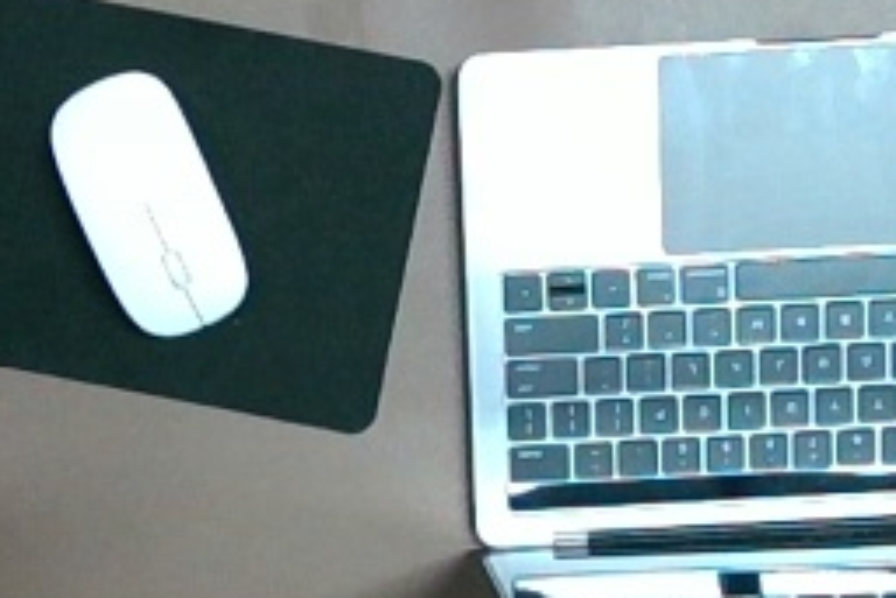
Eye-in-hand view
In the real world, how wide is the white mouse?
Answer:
About 2.2 inches.
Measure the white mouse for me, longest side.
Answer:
About 4.3 inches.
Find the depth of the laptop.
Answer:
About 22.8 inches.
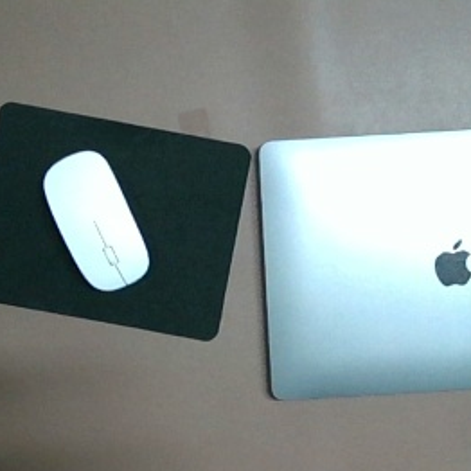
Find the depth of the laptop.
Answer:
About 22.4 inches.
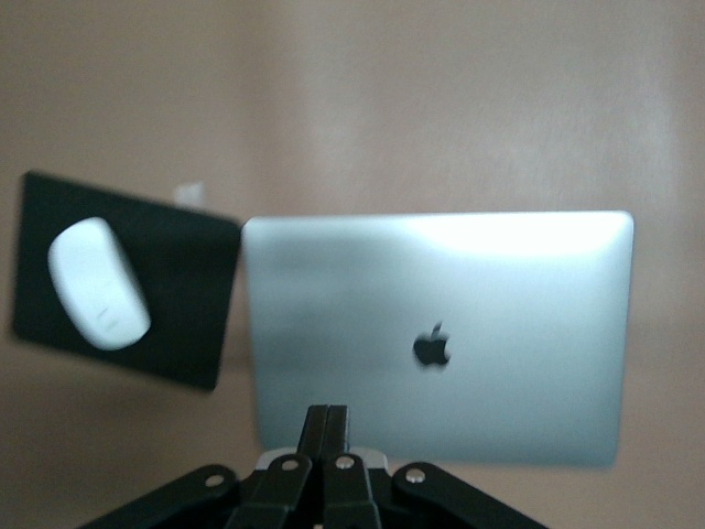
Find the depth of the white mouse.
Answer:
About 14.1 inches.
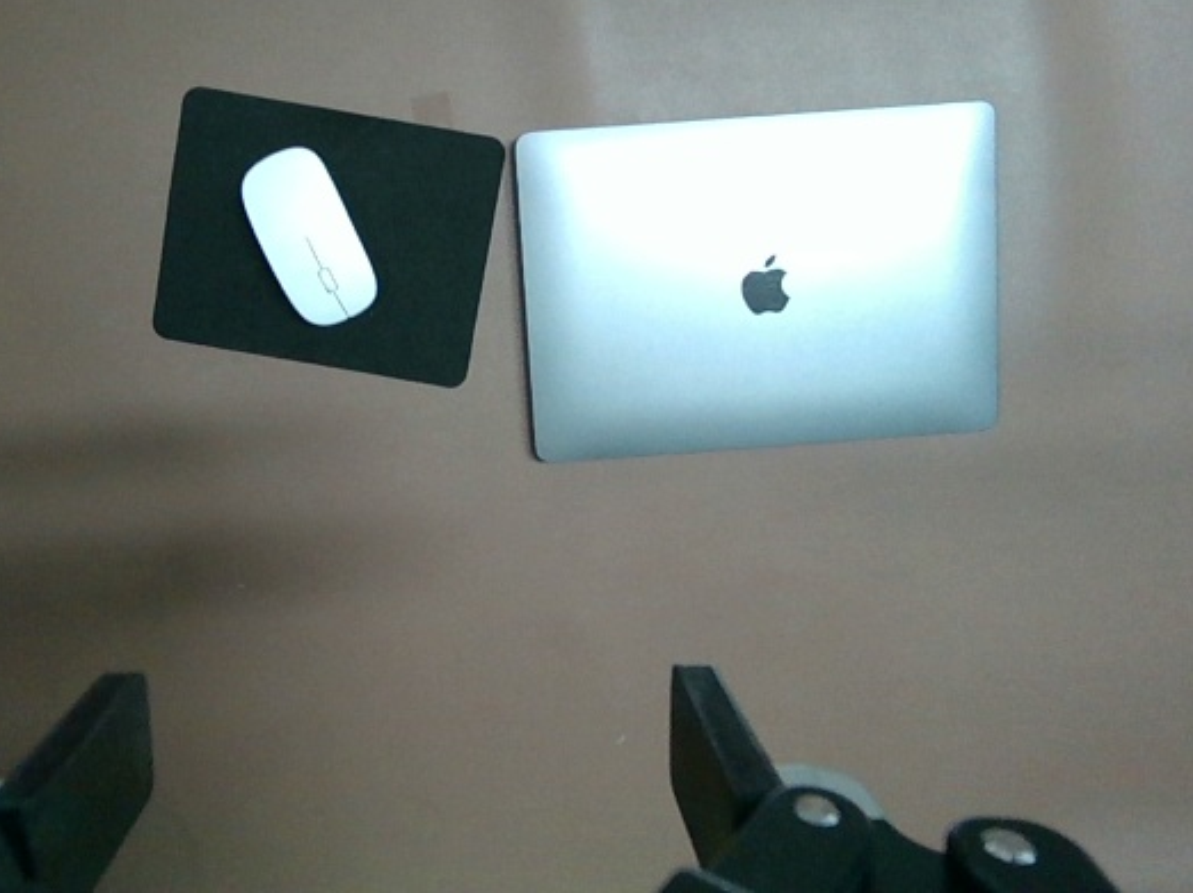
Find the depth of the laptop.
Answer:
About 22.3 inches.
